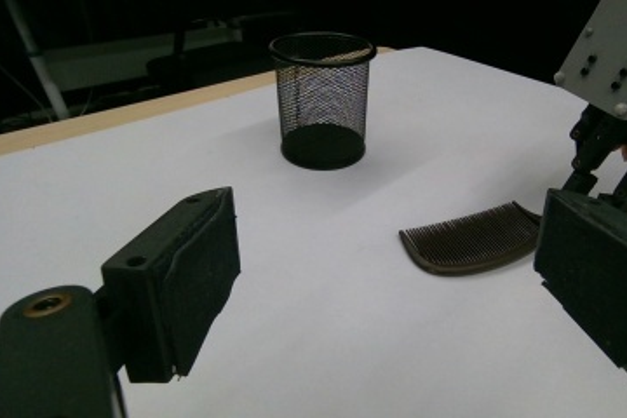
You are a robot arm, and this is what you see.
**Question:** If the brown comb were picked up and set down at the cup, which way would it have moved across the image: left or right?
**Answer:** left

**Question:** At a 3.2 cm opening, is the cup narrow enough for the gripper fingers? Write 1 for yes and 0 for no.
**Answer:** 0

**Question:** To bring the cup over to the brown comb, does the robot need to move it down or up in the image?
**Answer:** down

